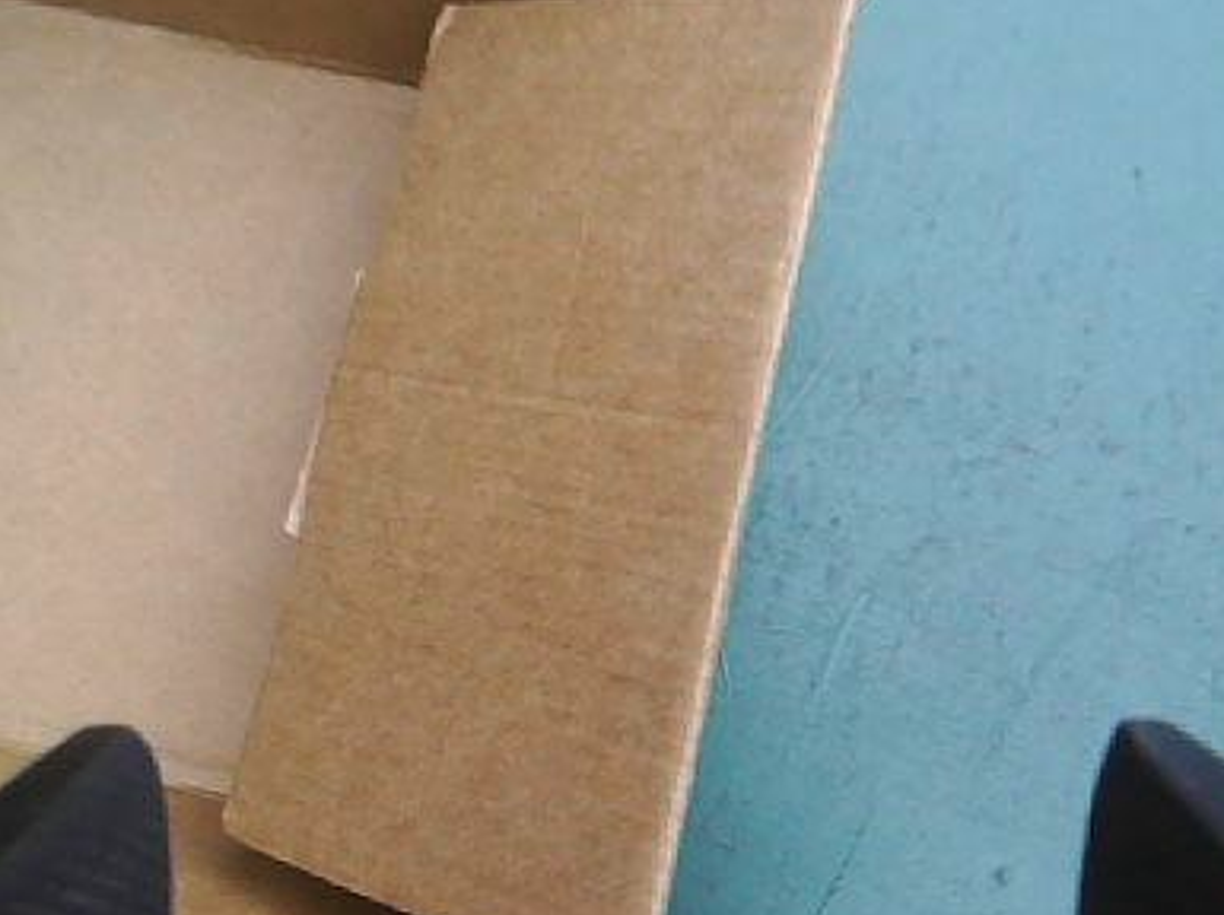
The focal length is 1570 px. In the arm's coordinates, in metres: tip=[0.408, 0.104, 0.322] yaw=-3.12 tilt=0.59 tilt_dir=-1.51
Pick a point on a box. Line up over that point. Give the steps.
Box: at (195, 265)
Going straight down, the gripper lands at: (619, 808)
Error right in the image ≈ -0.106 m
Error up in the image ≈ 0.126 m
Image right, in the arm's axes = (cos(yaw), sin(yaw)) = (cos(-3.12), sin(-3.12)) = (-1.000, -0.022)
Image up, in the arm's axes = (-sin(yaw), cos(yaw)) = (0.022, -1.000)
Move = error right * image right + error up * image up = -0.106 * (-1.000, -0.022) + 0.126 * (0.022, -1.000) = (0.109, -0.124) m
Target = tip + move = (0.408, 0.104) + (0.109, -0.124) = (0.517, -0.020) m
Length of the move = sqrt(0.109^2 + (-0.124)^2) = 0.165 m
Lined up already (within 0.02 m)? 0.165 >= 0.02, so no
